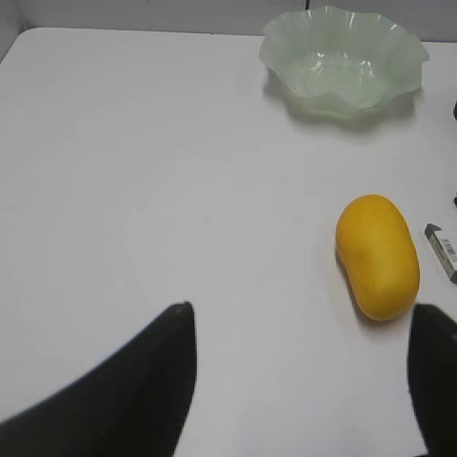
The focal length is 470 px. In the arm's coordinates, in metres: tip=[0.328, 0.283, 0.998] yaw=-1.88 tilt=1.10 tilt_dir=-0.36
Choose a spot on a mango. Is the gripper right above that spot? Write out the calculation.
Mango: at (376, 255)
Where the gripper would land: below the picture
Error right in the picture ~ 0.084 m
Error up in the picture ~ 0.171 m
Picture right, in the arm's axes = (cos(yaw), sin(yaw)) = (cos(-1.88), sin(-1.88)) = (-0.304, -0.953)
Picture up, in the arm's axes = (-sin(yaw), cos(yaw)) = (0.953, -0.304)
Move = error right * picture right + error up * picture up = 0.084 * (-0.304, -0.953) + 0.171 * (0.953, -0.304) = (0.137, -0.132) m
Goal = tip + move = (0.328, 0.283) + (0.137, -0.132) = (0.465, 0.151) m
Length of the move = sqrt(0.137**2 + (-0.132)**2) = 0.190 m
Lined up (within 0.02 m)? 0.190 >= 0.02, so no
